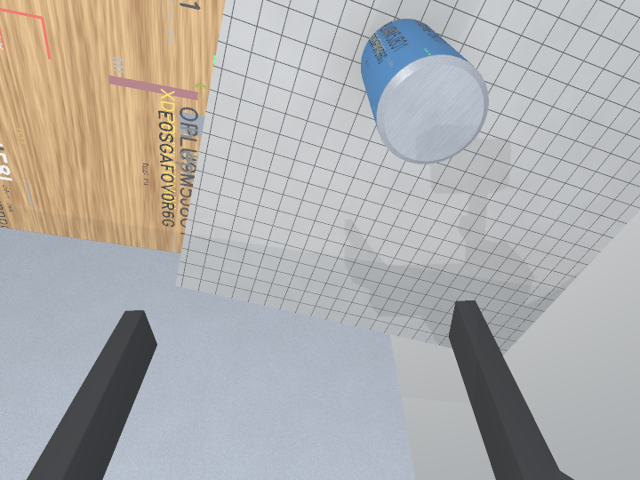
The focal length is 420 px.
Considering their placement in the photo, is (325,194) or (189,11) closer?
(189,11)

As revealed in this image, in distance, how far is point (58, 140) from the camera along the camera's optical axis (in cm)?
38.3

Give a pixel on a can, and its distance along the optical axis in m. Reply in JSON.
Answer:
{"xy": [422, 92], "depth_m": 0.237}

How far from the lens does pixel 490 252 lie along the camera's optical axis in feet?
1.521

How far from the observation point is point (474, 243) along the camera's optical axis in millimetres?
456

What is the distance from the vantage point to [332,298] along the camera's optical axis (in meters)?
0.505

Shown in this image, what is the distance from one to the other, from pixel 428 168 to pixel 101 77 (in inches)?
11.76

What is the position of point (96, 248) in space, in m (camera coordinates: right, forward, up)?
(-0.442, 0.827, -0.017)

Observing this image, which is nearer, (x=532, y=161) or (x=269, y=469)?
(x=532, y=161)

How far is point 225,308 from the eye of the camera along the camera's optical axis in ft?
2.524

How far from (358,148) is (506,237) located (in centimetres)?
19.5

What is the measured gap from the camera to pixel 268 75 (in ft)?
1.144

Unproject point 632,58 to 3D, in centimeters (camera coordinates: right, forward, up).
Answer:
(25.6, 34.2, 14.9)

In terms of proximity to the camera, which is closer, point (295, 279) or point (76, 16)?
point (76, 16)

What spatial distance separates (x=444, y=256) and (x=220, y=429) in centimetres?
39.5

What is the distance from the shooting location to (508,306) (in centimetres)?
51.5

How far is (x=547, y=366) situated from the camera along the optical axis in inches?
78.14

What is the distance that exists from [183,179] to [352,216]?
0.566ft
